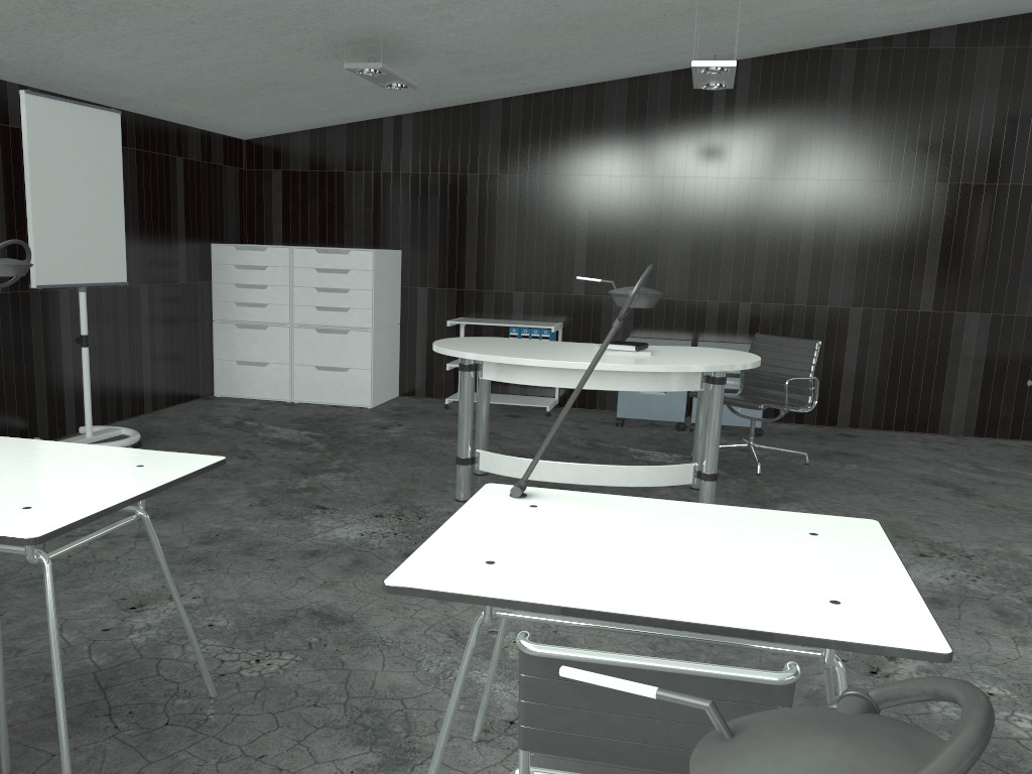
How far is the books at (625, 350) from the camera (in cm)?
434.3
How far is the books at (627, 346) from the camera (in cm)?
429.5
